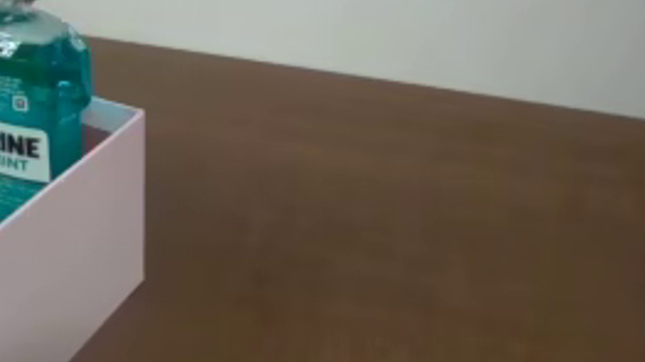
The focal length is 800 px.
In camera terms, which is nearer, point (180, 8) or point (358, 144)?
point (358, 144)

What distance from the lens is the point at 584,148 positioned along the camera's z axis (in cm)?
56.2

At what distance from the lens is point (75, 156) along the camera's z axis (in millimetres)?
325

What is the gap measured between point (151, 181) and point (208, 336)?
138 mm

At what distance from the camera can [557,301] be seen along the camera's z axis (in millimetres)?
413

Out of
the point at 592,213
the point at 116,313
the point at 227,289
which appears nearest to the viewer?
the point at 116,313

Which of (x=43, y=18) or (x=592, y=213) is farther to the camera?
(x=592, y=213)

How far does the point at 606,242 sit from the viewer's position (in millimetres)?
465

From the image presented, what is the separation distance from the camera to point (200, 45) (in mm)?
643

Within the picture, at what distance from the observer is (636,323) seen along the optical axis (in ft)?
1.329

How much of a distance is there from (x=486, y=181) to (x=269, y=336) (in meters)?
0.204

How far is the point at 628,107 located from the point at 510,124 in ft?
0.316

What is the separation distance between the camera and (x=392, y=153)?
1.729ft

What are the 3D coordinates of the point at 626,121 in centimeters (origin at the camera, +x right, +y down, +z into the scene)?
(21.5, -4.3, 60.4)

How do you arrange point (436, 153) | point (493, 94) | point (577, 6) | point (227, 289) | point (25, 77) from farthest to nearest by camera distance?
point (493, 94) > point (577, 6) > point (436, 153) > point (227, 289) > point (25, 77)

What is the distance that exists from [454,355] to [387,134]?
212 mm

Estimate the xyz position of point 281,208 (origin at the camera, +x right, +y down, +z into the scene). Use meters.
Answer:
(-0.024, 0.015, 0.457)

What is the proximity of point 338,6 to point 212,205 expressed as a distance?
228 millimetres

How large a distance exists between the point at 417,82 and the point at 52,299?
38.9 cm

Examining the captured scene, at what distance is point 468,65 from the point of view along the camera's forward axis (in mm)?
618

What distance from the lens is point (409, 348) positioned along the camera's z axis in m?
0.370

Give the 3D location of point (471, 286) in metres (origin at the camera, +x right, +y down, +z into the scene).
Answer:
(0.073, 0.052, 0.416)

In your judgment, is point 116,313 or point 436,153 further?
point 436,153
